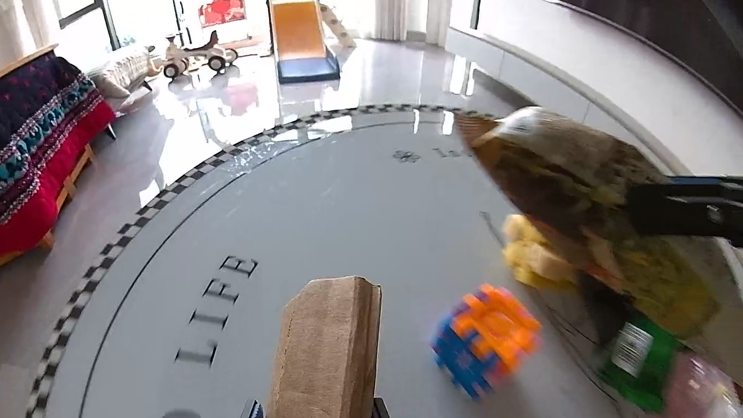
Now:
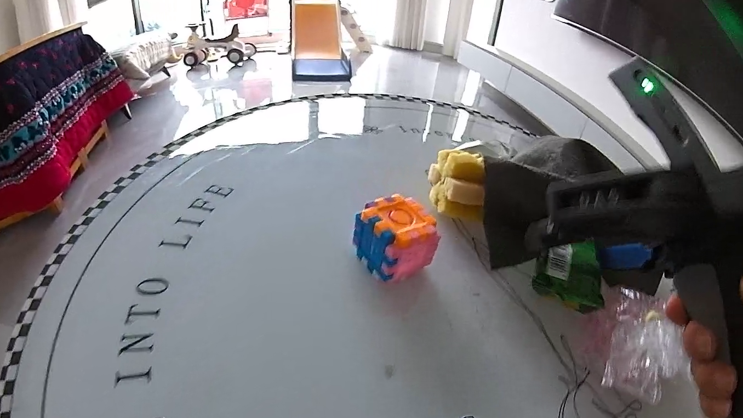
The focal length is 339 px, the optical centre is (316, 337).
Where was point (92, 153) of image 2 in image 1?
[78, 180]
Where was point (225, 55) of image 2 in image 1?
[206, 63]
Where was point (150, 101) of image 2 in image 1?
[133, 118]
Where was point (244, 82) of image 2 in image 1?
[228, 89]
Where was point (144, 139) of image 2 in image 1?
[132, 160]
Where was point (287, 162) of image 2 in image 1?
[319, 213]
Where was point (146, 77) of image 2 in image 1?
[126, 94]
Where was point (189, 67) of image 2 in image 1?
[170, 78]
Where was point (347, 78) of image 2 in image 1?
[335, 76]
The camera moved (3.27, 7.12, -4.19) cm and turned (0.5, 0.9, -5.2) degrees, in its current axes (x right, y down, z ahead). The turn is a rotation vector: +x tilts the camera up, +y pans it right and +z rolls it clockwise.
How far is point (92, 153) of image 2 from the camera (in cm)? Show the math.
Same point in image 1: (78, 180)
Lens distortion: too large to triangulate
Depth by eye: about 114.2 cm
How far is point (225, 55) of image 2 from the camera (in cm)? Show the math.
Same point in image 1: (206, 63)
Lens distortion: too large to triangulate
Depth by eye: about 181.1 cm
